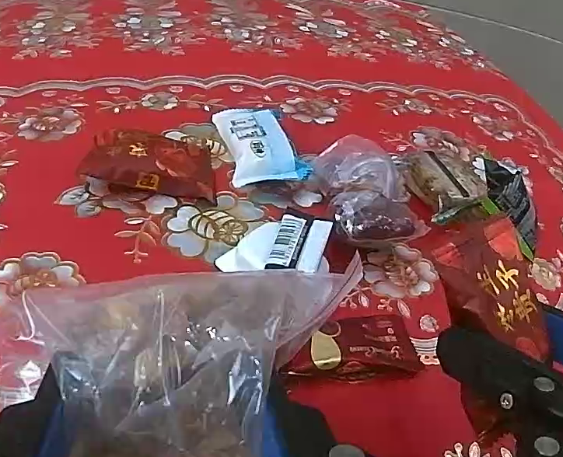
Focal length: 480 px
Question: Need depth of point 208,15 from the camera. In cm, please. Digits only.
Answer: 49.7

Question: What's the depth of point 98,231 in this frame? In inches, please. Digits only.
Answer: 9.5

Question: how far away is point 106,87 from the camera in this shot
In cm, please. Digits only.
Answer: 34.8

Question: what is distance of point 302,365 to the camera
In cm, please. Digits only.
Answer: 19.8

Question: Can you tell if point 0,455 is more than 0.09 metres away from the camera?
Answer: No.

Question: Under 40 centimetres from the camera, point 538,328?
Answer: Yes.

